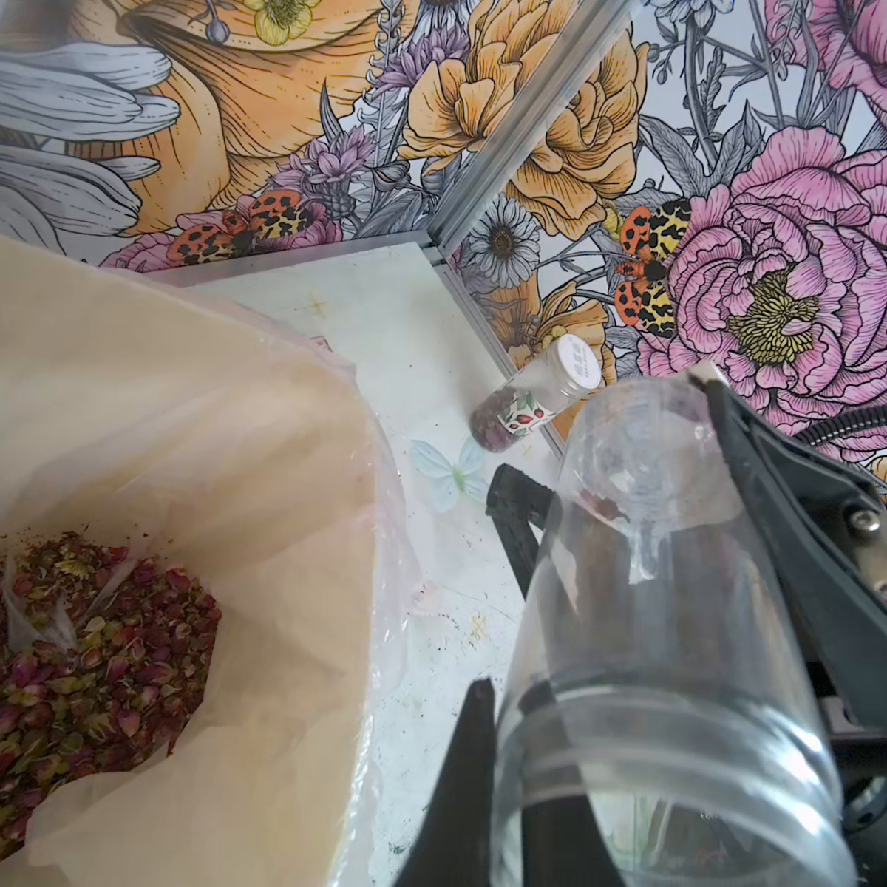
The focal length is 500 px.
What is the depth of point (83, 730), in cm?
27.9
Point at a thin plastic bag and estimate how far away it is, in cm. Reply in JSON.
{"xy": [38, 401], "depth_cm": 21.0}
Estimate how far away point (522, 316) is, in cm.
76.9
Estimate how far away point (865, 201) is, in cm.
48.9
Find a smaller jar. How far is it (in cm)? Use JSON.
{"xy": [561, 377], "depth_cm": 52.2}
